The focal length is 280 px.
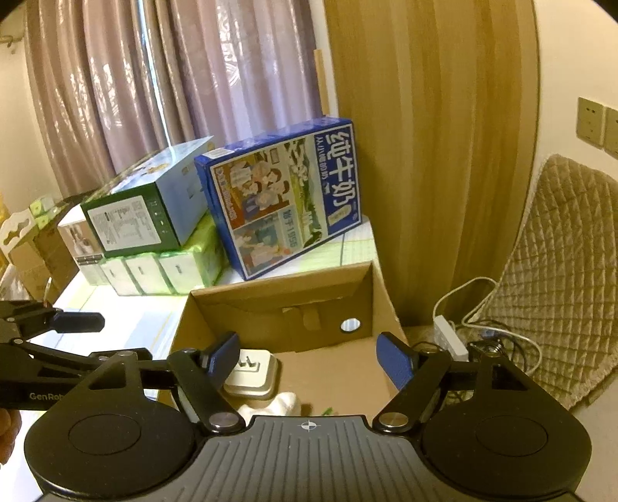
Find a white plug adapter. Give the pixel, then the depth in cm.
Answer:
(253, 372), 33.1 cm

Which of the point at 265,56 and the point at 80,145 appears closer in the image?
the point at 265,56

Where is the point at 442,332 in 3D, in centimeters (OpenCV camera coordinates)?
(33.2, 16.0, 65.0)

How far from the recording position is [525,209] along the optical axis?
61.9 centimetres

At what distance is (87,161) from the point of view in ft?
4.37

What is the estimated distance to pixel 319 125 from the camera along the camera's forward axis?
18.20 inches

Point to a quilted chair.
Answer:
[560, 271]

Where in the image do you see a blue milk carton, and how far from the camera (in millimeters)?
(286,197), 480 millimeters

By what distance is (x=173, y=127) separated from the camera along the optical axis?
4.011 feet

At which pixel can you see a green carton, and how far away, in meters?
(142, 215), 0.416 meters

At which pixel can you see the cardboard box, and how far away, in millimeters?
(294, 308), 330 millimeters

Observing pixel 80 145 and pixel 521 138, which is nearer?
pixel 521 138

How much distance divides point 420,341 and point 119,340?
69.9 centimetres

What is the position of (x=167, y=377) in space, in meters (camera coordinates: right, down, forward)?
(-0.043, 0.034, 0.077)

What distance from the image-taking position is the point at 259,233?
484mm

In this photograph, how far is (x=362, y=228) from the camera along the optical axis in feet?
1.98

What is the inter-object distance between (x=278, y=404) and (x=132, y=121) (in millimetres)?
1602

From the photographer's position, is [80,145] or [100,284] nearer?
[100,284]

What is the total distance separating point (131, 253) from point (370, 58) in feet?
1.92

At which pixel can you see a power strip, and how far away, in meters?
(450, 339), 0.624 meters

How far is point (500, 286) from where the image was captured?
65.0 centimetres

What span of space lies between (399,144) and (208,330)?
504mm

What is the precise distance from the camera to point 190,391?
0.07 m
